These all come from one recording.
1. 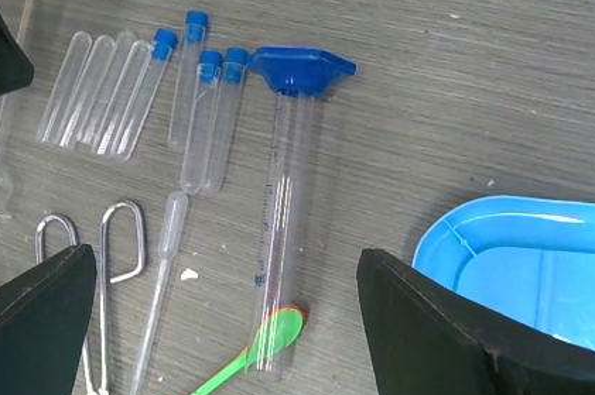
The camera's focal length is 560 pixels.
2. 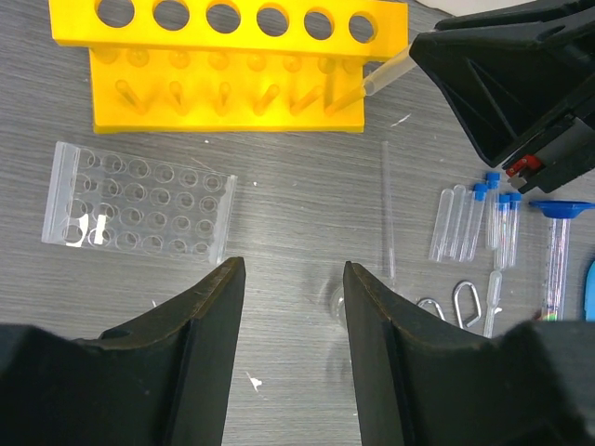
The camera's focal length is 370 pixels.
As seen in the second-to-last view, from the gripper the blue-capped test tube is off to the left.
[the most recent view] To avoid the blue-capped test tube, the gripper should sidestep left.
